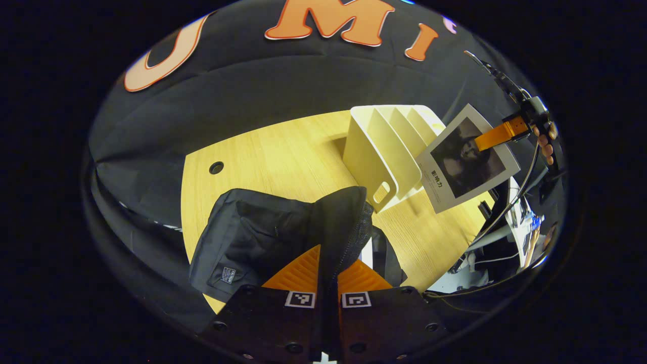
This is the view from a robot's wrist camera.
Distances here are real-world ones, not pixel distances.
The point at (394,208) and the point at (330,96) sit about forty-nine centimetres from each other.
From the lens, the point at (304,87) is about forty-four centimetres away.
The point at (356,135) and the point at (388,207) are twenty-three centimetres apart.
